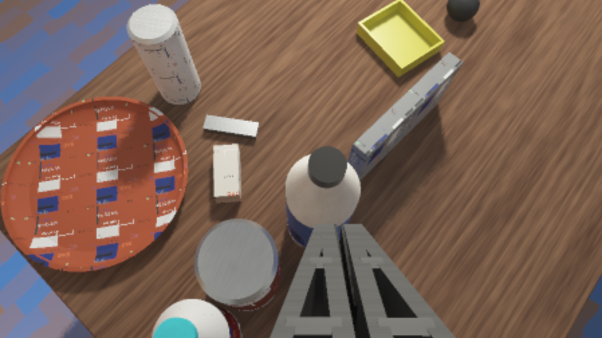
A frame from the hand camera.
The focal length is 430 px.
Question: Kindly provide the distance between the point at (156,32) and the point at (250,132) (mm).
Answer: 160 mm

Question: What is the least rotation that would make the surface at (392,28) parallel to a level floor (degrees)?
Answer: 0°

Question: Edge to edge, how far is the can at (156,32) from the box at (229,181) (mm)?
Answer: 81 mm

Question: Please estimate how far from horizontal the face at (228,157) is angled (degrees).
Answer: 0°

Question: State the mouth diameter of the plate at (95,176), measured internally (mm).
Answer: 206 mm

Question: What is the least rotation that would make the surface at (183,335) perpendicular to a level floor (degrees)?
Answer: 90°

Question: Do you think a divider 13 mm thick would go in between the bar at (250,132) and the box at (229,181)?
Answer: Yes

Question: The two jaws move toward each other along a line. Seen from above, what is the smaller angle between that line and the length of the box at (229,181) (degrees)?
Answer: 85°

